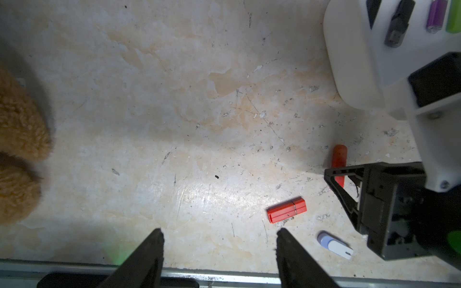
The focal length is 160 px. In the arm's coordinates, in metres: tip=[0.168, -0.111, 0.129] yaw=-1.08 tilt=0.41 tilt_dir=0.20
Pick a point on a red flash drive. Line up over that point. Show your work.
Red flash drive: at (288, 209)
Where the gripper would land: (215, 177)
Gap right in the picture ≈ 0.102 m
Gap up in the picture ≈ -0.045 m
Picture right, in the arm's axes = (cos(yaw), sin(yaw)) = (cos(-1.08), sin(-1.08)) = (0.471, -0.882)
Picture up, in the arm's axes = (-sin(yaw), cos(yaw)) = (0.882, 0.471)
Move = gap right × picture right + gap up × picture up = 0.102 × (0.471, -0.882) + (-0.045) × (0.882, 0.471) = (0.008, -0.111) m
New position = tip + move = (0.168, -0.111) + (0.008, -0.111) = (0.176, -0.222) m
Distance to move = √(0.008² + (-0.111)²) = 0.111 m
Lined up already (within 0.02 m)? 0.111 ≥ 0.02, so no
